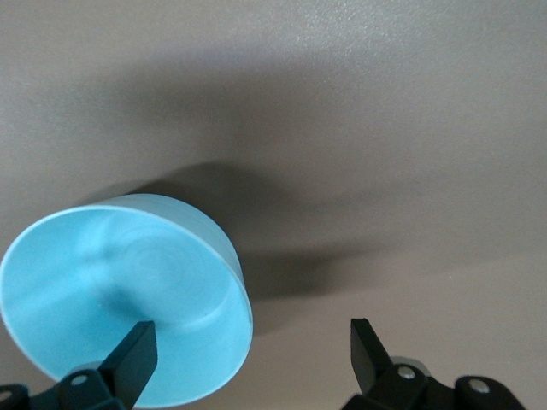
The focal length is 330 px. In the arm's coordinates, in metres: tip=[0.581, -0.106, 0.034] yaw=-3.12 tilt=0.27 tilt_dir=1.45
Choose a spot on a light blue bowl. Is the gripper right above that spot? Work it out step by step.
Light blue bowl: pixel (120, 298)
Where the gripper would land: (255, 317)
Error right in the picture ≈ -0.088 m
Error up in the picture ≈ -0.014 m (as if seen from straight overhead; perspective puts the point's pixel above the landing spot)
Picture right, in the arm's axes = (cos(yaw), sin(yaw)) = (cos(-3.12), sin(-3.12)) = (-1.000, -0.022)
Picture up, in the arm's axes = (-sin(yaw), cos(yaw)) = (0.022, -1.000)
Move = error right × picture right + error up × picture up = -0.088 × (-1.000, -0.022) + (-0.014) × (0.022, -1.000) = (0.088, 0.016) m
Target = tip + move = (0.581, -0.106) + (0.088, 0.016) = (0.669, -0.090) m
Length of the move = √(0.088² + 0.016²) = 0.089 m
Lined up (within 0.02 m)? 0.089 ≥ 0.02, so no
